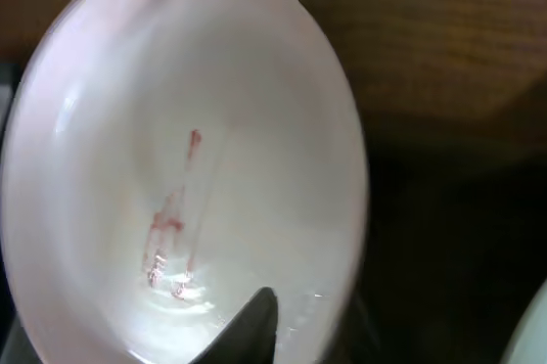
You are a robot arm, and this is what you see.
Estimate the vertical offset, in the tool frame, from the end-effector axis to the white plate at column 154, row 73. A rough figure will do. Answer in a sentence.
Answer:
The TCP, moving up or down in the tool frame to center on the white plate at column 154, row 73, needs to go 54 millimetres up.
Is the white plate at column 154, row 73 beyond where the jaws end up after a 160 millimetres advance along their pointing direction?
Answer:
no
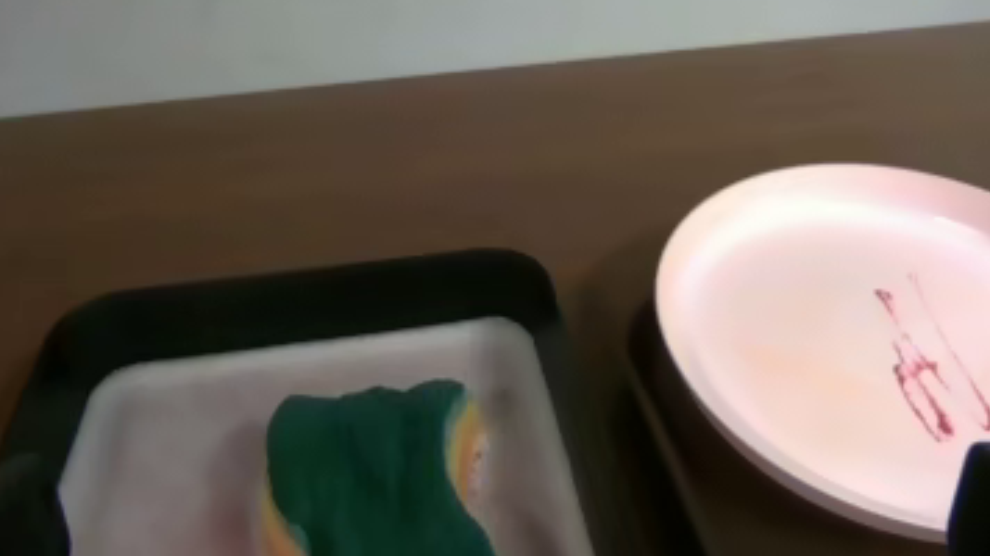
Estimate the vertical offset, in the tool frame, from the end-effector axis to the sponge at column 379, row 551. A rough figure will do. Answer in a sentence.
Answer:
The TCP, moving up or down in the tool frame to center on the sponge at column 379, row 551, needs to go 133 millimetres down.
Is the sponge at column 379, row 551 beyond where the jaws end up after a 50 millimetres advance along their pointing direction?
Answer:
yes
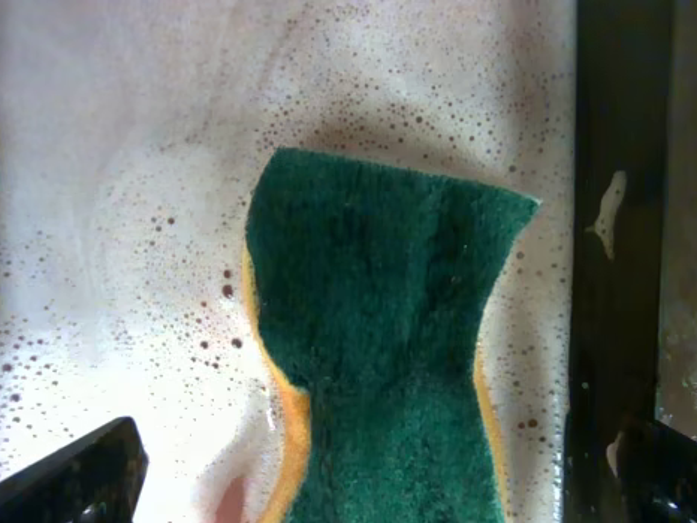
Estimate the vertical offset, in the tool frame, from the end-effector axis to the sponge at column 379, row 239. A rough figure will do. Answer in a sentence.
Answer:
The TCP, moving up or down in the tool frame to center on the sponge at column 379, row 239, needs to go 30 millimetres up.
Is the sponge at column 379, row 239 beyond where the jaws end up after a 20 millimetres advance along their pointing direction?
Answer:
yes
